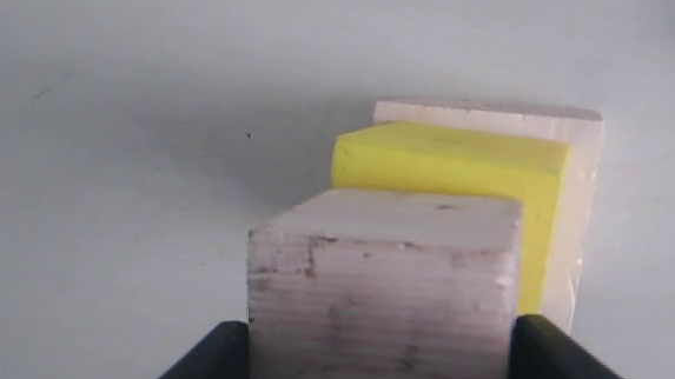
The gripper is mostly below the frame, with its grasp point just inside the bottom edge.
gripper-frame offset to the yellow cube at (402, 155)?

The hand-frame displacement from the fingertips to the yellow cube at (402, 155) is 0.6 centimetres to the right, 3.2 centimetres up and 4.4 centimetres forward.

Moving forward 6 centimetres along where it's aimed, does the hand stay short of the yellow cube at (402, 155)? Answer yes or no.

no

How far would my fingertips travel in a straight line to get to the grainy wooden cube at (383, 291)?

The grainy wooden cube at (383, 291) is 2.4 centimetres away.

